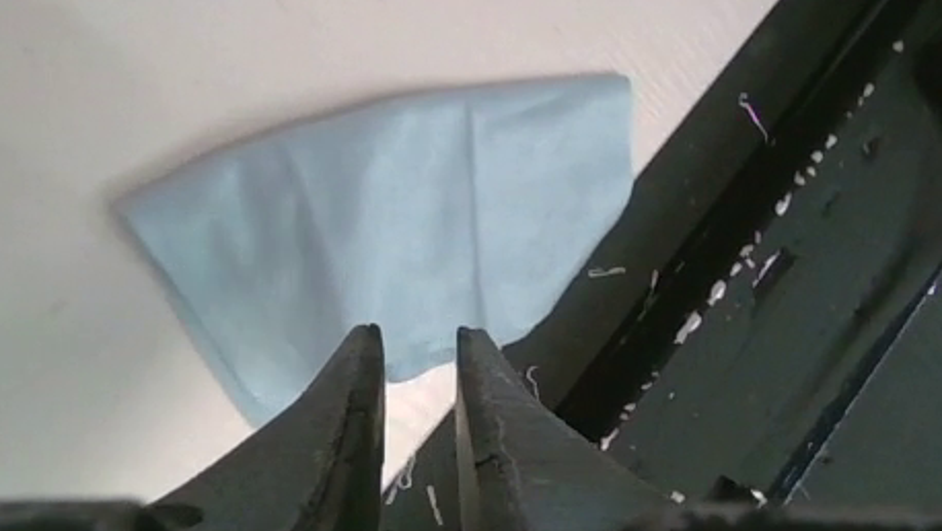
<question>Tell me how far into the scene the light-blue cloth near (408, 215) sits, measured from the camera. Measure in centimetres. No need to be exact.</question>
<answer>23cm.</answer>
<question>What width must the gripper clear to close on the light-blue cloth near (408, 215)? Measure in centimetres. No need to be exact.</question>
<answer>7cm.</answer>
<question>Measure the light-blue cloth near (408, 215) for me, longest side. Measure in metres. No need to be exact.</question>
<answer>0.13m.</answer>
